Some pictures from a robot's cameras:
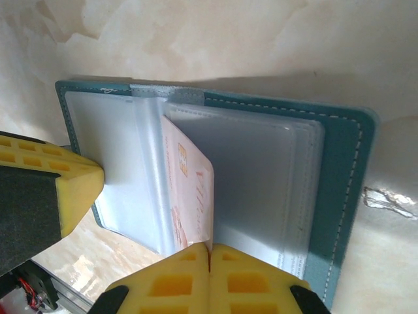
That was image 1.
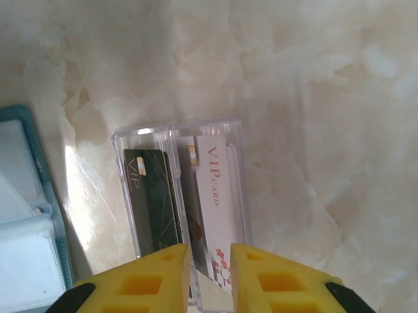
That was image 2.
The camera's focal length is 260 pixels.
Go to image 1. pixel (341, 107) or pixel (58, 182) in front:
pixel (341, 107)
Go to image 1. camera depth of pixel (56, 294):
351 millimetres
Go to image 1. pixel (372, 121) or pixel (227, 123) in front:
pixel (372, 121)
